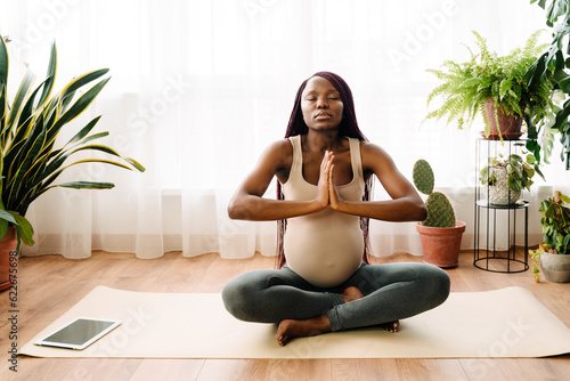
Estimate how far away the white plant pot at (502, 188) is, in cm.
294.9
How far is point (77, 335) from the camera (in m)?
2.193
